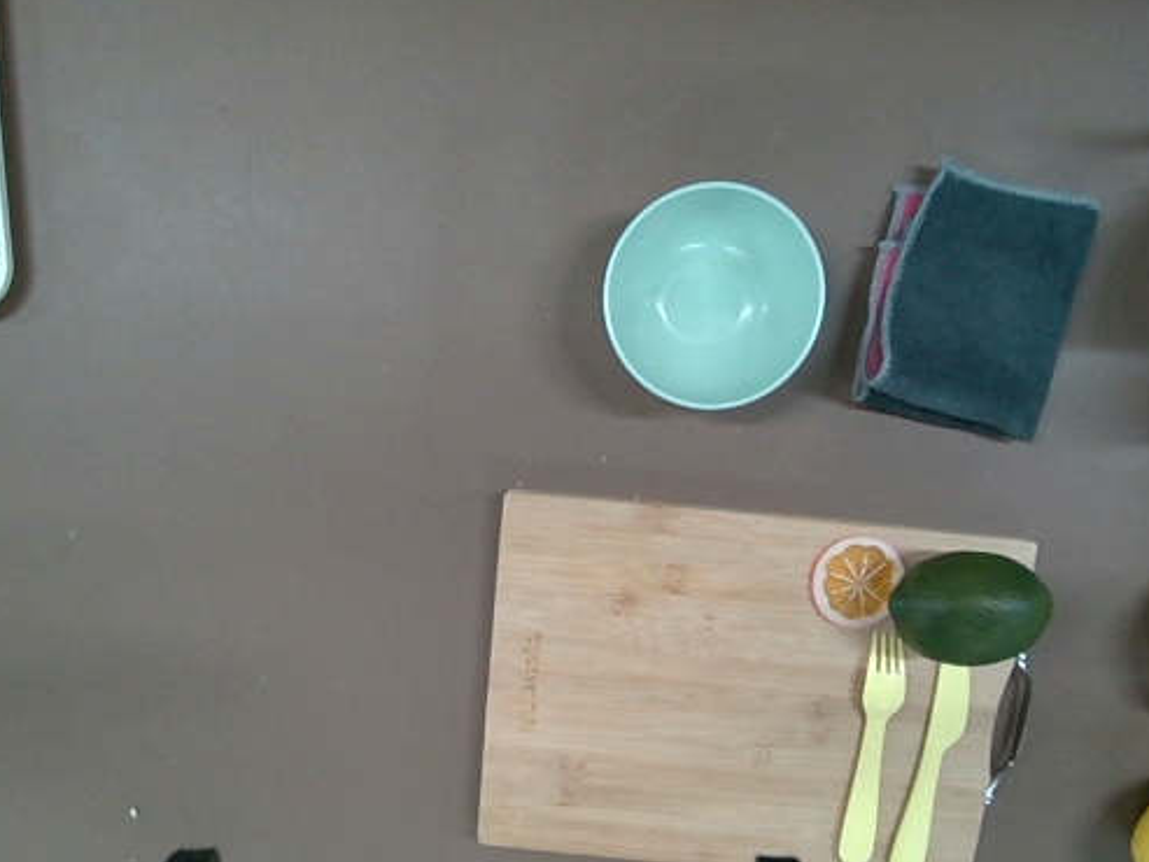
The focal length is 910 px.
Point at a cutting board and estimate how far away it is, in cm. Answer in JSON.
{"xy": [677, 695], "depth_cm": 57.1}
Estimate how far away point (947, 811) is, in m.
0.582
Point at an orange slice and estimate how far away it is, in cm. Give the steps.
Location: (854, 581)
Edge pixels: (838, 625), (871, 535)
Apparent size = √((871 - 838)² + (625 - 535)²) = 96 px
Physical size ≈ 5.8 cm
Depth = focal length · physical size / apparent size = 910 · 5.8 / 96 = 55.0 cm
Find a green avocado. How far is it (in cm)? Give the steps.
Location: (966, 609)
Edge pixels: (969, 550), (969, 665)
Apparent size = 665 - 550 = 115 px
Physical size ≈ 6.4 cm
Depth = focal length · physical size / apparent size = 910 · 6.4 / 115 = 50.6 cm
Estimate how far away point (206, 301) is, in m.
0.547
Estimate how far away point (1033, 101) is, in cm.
51.0
